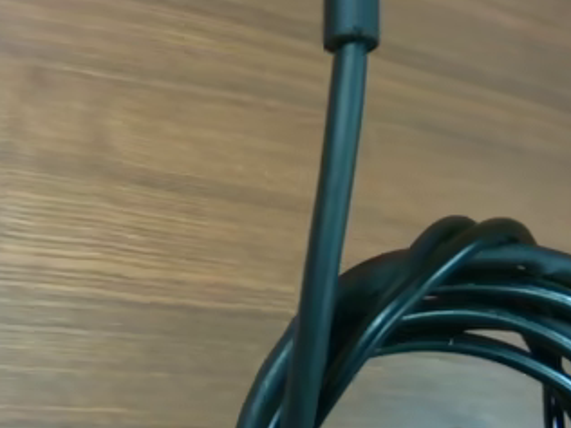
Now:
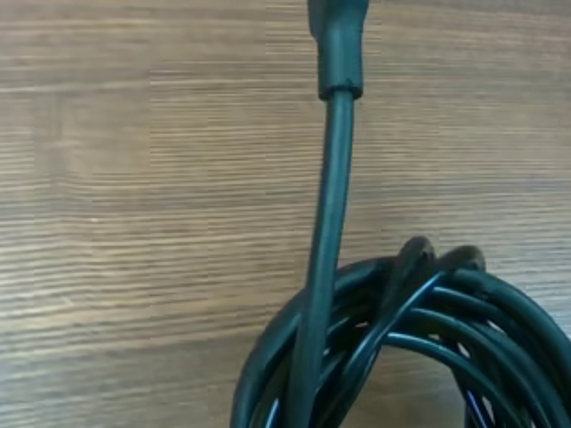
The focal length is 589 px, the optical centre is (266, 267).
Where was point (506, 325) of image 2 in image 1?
moved
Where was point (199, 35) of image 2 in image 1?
[239, 58]
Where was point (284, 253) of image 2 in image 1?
[278, 250]
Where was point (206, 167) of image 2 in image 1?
[225, 165]
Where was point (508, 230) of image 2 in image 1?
hidden
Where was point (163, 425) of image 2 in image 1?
[150, 370]
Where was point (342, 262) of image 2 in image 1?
hidden
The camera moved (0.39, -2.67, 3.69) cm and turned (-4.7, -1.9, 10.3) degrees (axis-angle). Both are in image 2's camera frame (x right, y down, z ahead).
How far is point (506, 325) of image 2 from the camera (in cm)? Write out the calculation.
In image 1: it moved, so can't triangulate
Depth ≈ 12.1 cm
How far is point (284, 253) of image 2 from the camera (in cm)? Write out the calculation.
In image 1: (278, 250)
Lens distortion: small
With the camera's turn undone = (278, 250) rotated by (4.7, 1.9, -10.3) degrees = (290, 198)
Shift in y = 198 - 253 = -55 px
Pixels from centre = 198 - 267 = -69 px
Depth = (focal length * move down - pixels from centre * move ahead) / shift = (589 * (-2.67) - (-69) * 3.69) / (-55) = (-1572.63 - (-254.61)) / (-55) = -1318.02 / (-55) = 24.0 cm
